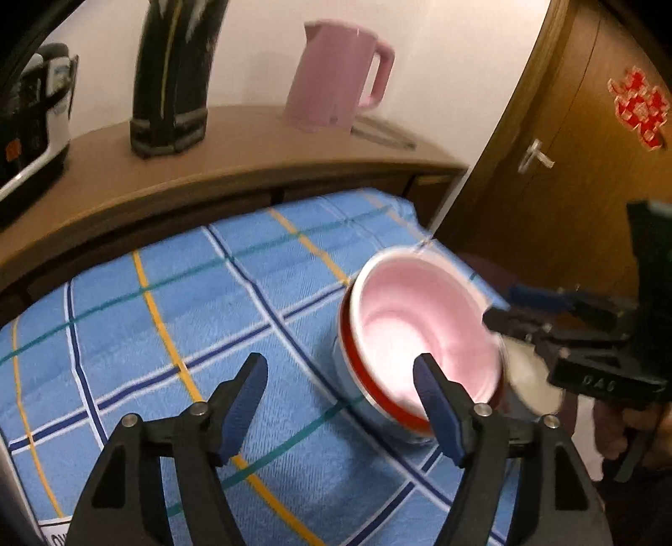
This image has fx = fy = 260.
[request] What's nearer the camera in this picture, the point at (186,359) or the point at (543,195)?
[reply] The point at (186,359)
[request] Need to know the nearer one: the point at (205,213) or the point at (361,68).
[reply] The point at (205,213)
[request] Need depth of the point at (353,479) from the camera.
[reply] 13.2 centimeters
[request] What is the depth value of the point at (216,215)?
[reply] 26.4 centimeters
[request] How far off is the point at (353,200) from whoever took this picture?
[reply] 36.2 centimeters
